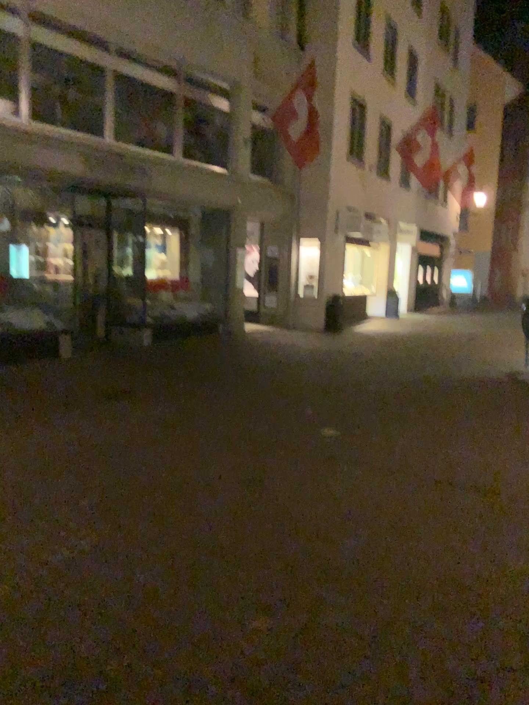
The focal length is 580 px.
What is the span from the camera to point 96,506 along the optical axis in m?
4.11

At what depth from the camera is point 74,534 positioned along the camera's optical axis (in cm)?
367

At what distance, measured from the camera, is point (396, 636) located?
248 centimetres

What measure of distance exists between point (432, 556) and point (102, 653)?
5.73ft

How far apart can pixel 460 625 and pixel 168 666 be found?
125 cm

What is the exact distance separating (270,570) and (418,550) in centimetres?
84

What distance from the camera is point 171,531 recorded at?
3.64m

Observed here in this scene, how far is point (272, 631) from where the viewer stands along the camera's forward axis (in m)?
2.57

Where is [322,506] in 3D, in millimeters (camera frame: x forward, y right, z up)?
(3922, 396, -1087)

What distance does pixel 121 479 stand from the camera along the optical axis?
15.3 ft

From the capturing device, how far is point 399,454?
4.94 metres

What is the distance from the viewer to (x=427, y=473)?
446 centimetres

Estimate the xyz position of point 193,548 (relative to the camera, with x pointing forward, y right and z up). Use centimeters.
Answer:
(340, -41, -118)

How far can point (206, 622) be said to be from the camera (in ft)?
8.69

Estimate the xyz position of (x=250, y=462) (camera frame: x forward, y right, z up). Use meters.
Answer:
(4.92, -0.11, -0.99)
